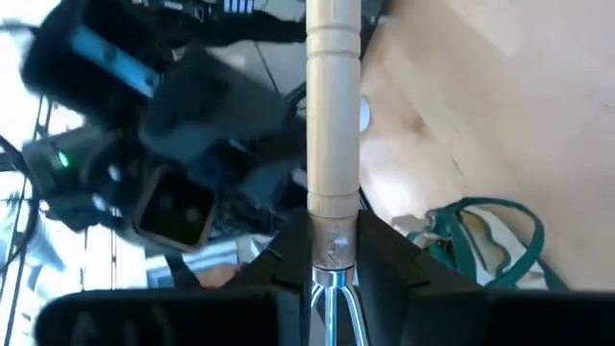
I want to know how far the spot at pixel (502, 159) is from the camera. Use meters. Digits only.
0.371
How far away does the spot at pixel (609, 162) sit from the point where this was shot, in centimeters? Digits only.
27.9
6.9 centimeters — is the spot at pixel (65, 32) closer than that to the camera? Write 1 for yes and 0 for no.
0
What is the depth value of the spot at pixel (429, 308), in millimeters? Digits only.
54
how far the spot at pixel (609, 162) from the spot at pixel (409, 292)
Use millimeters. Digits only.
335
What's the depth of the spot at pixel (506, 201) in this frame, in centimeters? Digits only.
37.3
